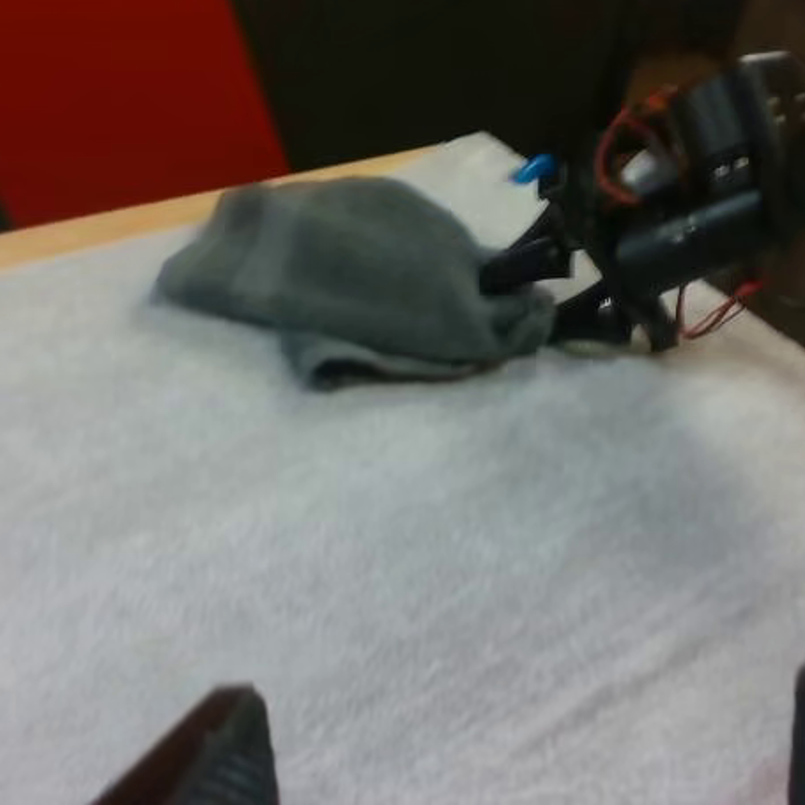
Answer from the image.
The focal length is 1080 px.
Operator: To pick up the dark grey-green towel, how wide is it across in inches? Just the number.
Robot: 7.8
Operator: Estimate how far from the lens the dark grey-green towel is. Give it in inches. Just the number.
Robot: 25.5
